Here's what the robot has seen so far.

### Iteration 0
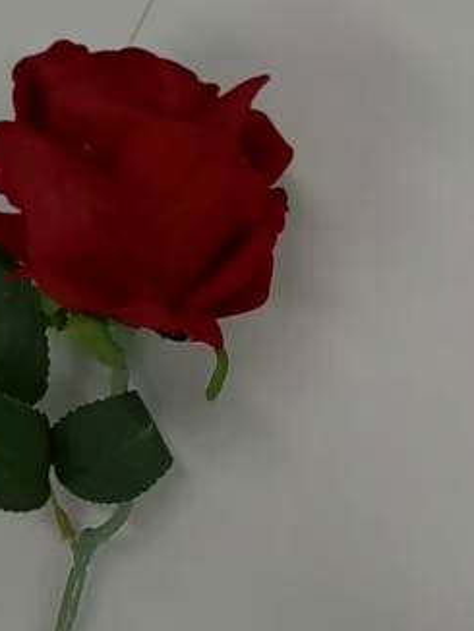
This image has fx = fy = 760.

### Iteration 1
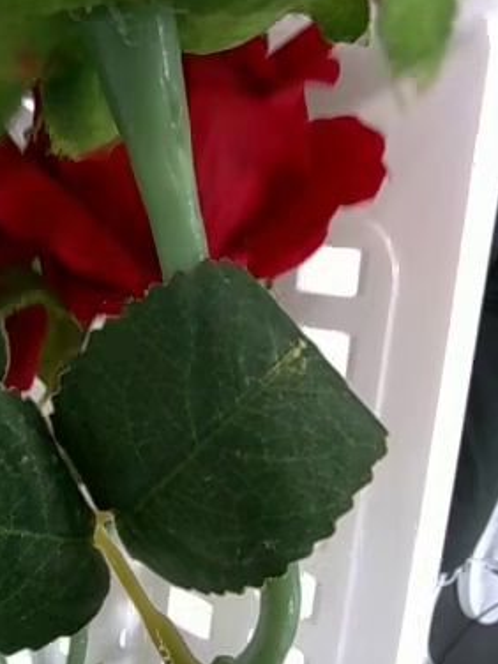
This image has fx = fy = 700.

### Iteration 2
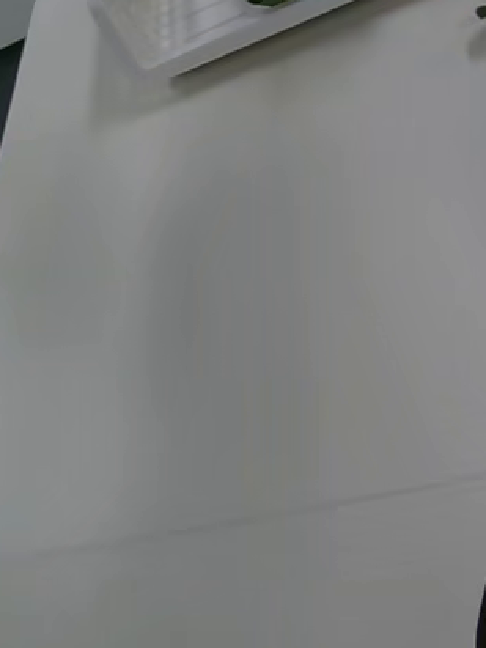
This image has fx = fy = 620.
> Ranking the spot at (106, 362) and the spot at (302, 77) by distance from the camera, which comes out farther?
That would be the spot at (302, 77).
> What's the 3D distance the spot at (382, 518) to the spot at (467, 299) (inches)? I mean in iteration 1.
Around 2.6 inches, point to point.
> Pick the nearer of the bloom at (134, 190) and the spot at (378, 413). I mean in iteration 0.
The bloom at (134, 190) is the nearer one.
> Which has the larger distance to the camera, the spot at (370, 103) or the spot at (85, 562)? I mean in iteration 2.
I think the spot at (370, 103).
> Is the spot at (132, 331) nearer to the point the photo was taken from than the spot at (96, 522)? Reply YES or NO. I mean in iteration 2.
NO
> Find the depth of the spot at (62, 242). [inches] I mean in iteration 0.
I'd say 6.9 inches.
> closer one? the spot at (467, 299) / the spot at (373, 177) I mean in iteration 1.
It's the spot at (373, 177).
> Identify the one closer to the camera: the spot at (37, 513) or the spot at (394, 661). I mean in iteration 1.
The spot at (37, 513).
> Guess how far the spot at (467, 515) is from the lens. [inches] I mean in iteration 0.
It's roughly 8.9 inches from the lens.
